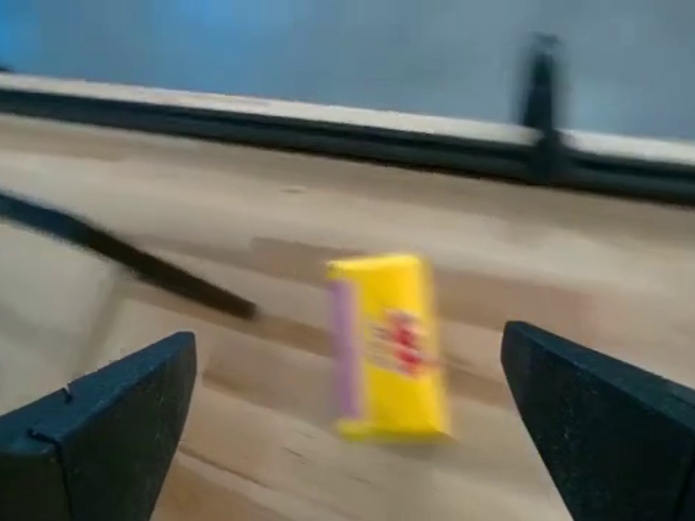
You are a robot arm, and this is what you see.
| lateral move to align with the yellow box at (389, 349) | Right 23 millimetres |
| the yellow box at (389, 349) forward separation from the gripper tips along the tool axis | 64 millimetres |
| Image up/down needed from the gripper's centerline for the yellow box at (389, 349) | Down |
